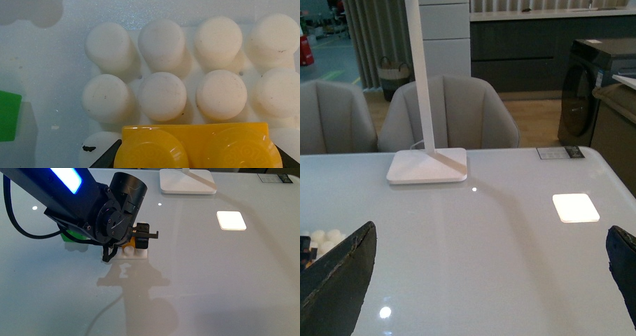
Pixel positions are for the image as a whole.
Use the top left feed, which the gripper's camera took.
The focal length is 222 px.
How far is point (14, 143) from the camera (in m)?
0.15
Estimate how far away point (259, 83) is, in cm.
11.3
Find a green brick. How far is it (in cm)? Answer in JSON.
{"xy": [6, 115], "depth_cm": 13.8}
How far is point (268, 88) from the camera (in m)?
0.11
